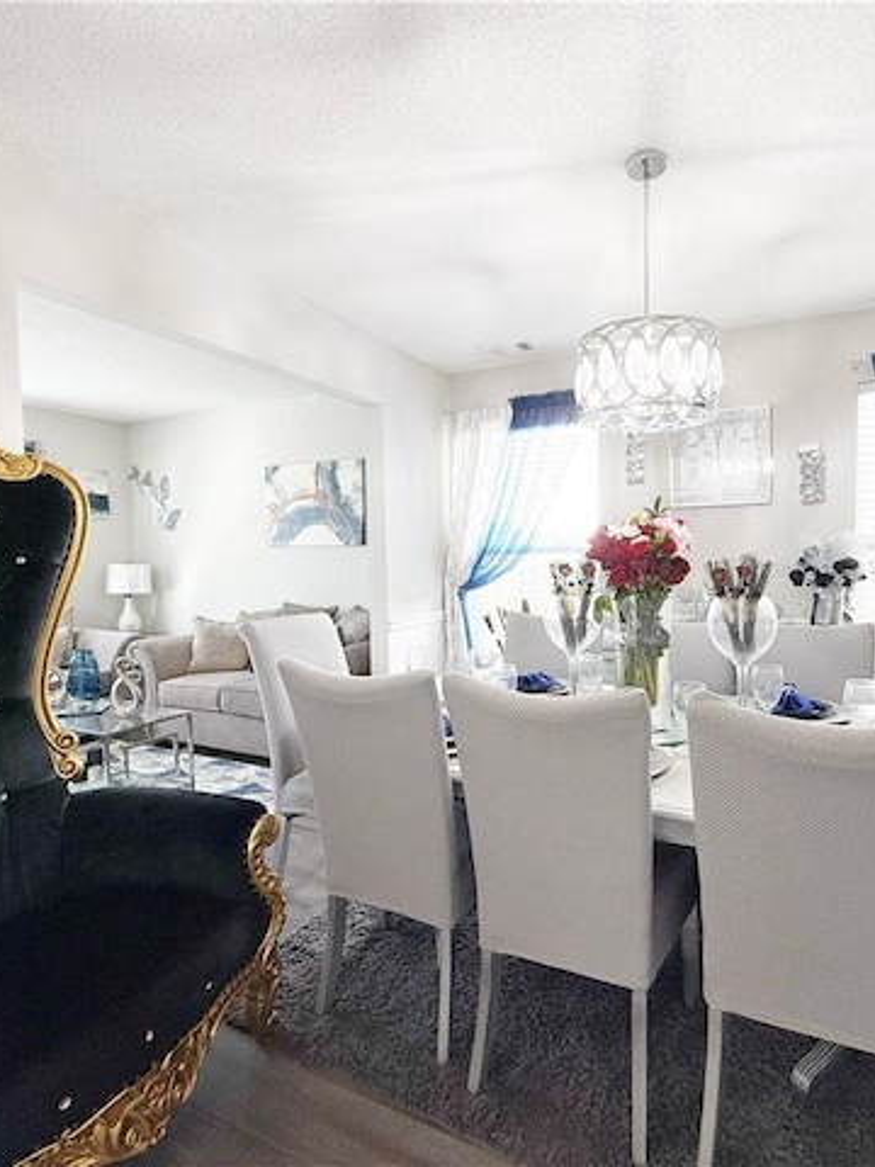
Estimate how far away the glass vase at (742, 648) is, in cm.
189.6
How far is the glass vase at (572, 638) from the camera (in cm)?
202.7
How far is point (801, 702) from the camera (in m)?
1.851
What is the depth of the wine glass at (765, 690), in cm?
186.3
